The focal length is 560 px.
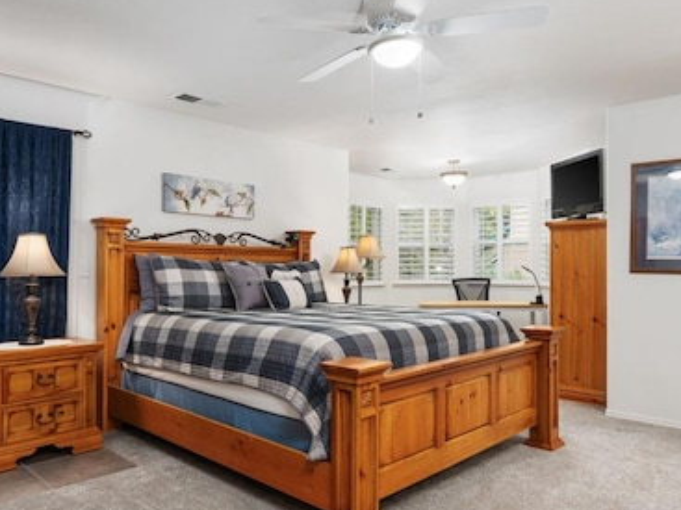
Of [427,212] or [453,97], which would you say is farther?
[427,212]

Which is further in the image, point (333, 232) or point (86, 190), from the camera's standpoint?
point (333, 232)

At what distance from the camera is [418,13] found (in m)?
2.47

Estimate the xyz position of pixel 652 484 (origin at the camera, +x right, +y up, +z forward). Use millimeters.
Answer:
(1720, -1280, 3177)

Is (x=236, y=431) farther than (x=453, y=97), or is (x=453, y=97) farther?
(x=453, y=97)

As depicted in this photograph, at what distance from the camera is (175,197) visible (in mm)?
4700

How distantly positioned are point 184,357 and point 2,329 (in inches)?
52.7

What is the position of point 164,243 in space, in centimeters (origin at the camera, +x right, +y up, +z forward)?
(-143, 9, 445)

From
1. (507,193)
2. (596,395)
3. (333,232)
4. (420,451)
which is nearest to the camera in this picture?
(420,451)

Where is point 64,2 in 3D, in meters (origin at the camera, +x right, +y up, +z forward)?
(-1.39, 1.27, 2.77)

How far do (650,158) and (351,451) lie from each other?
3.55 metres

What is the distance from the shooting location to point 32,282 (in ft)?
11.9

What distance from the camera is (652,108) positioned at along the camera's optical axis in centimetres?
448

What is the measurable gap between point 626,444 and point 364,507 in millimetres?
2434

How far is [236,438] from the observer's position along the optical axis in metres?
2.90

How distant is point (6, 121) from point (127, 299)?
148 centimetres

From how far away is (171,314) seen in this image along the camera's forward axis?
151 inches

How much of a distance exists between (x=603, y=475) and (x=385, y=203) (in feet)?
17.5

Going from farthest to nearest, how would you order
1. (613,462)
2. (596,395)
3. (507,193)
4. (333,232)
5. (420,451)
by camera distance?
1. (507,193)
2. (333,232)
3. (596,395)
4. (613,462)
5. (420,451)

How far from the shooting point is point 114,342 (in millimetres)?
4063

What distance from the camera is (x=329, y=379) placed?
239 cm

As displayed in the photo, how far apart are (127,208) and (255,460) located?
97.9 inches

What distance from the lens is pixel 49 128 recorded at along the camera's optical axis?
3859mm
